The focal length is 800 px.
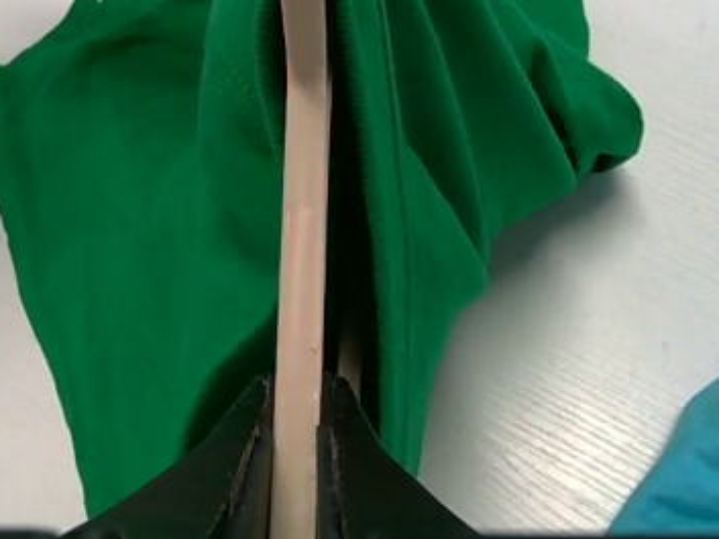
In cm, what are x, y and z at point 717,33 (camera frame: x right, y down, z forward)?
(19.1, -12.6, 43.4)

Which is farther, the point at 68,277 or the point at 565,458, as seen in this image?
the point at 68,277

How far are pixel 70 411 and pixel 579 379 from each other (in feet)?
0.820

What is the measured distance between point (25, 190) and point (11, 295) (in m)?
0.064

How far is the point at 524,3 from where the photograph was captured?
429 millimetres

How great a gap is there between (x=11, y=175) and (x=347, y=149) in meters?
0.383

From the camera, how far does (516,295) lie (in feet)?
1.274

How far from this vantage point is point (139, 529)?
7.6 centimetres

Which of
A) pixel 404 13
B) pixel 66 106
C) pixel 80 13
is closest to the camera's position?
pixel 404 13

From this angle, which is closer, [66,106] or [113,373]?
[113,373]

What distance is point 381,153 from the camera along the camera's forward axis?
0.150m

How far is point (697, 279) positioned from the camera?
0.376m

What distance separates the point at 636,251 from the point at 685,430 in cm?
9.5

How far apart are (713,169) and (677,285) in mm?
67

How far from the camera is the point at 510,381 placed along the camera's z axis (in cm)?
37.0

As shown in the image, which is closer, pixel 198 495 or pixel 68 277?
pixel 198 495

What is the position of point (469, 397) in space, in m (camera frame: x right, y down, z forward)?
(0.051, 0.060, 0.370)

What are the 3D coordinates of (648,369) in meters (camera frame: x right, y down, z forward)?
(0.130, 0.045, 0.362)

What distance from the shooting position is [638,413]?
353 mm

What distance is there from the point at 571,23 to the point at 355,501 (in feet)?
1.273

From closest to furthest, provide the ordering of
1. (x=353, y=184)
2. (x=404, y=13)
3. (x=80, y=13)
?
(x=353, y=184)
(x=404, y=13)
(x=80, y=13)

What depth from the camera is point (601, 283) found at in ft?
1.258

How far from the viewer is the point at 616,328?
0.372 m
